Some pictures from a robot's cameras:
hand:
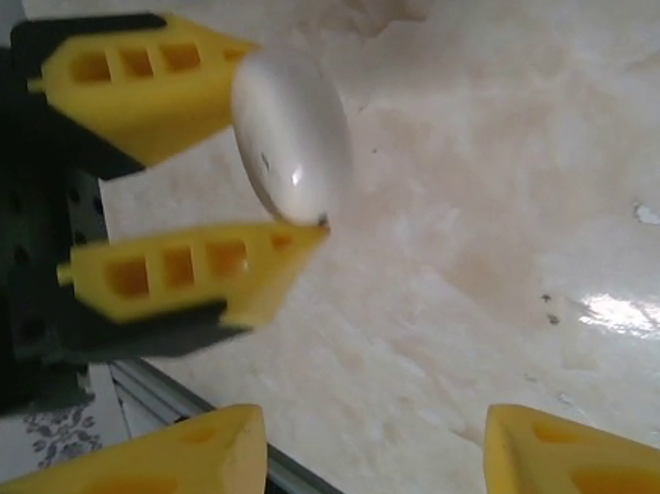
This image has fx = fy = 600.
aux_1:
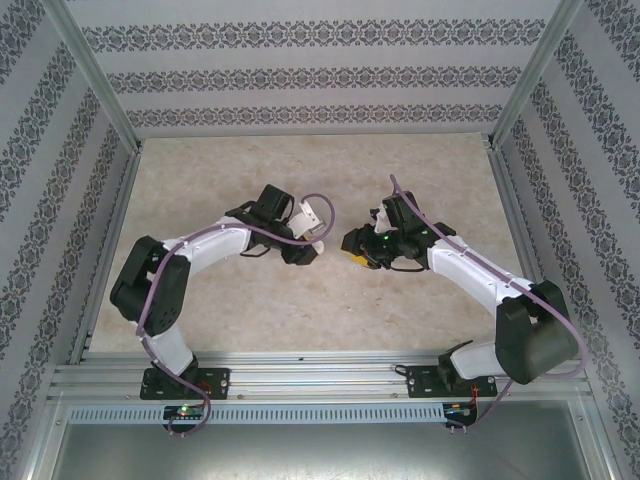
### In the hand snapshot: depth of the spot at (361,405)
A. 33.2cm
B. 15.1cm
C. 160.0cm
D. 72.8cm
A.

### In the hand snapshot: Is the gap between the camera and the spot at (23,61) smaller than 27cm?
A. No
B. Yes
B.

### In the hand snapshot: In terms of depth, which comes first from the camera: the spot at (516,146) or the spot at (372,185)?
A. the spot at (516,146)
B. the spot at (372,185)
A.

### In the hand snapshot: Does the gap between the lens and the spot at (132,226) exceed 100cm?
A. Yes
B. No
B.

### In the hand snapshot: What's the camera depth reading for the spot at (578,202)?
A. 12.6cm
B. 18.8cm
B.

